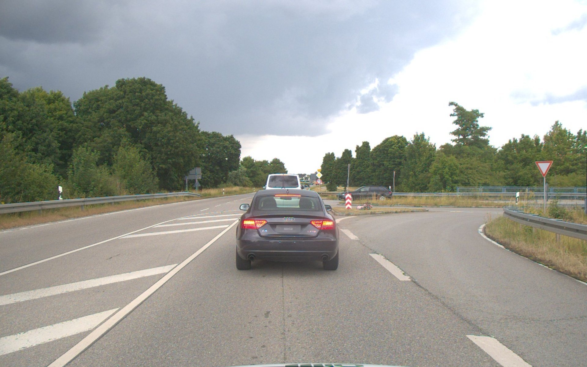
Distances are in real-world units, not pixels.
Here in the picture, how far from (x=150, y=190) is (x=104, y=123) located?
54.9 feet

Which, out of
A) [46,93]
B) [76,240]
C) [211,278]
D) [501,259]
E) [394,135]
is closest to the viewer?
[211,278]

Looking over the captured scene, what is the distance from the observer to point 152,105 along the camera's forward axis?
165 ft

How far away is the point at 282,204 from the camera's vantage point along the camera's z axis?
8.01 metres

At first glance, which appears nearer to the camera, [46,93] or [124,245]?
[124,245]

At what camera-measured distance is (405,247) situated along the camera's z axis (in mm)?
11998

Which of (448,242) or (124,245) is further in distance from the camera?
(448,242)

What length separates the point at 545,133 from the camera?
74.5 meters

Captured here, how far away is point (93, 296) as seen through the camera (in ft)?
21.9

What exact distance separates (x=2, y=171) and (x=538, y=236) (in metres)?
18.5

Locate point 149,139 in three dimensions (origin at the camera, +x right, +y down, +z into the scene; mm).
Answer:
(-14895, -3900, 49417)

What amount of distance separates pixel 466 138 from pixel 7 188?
46260 mm

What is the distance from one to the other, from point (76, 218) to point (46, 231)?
213 inches

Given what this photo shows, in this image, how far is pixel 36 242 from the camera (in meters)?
12.4

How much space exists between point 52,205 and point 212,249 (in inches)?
475

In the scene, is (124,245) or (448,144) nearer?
(124,245)

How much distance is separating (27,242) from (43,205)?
772 centimetres

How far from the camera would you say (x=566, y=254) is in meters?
9.76

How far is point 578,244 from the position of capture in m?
11.4

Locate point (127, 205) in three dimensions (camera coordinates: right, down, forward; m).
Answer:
(-10.19, 1.42, 29.51)

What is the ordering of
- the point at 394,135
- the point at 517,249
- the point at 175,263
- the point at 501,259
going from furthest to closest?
the point at 394,135, the point at 517,249, the point at 501,259, the point at 175,263

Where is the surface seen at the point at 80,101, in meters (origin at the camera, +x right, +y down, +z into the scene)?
(-24.80, -8.57, 56.33)

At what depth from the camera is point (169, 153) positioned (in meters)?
48.3
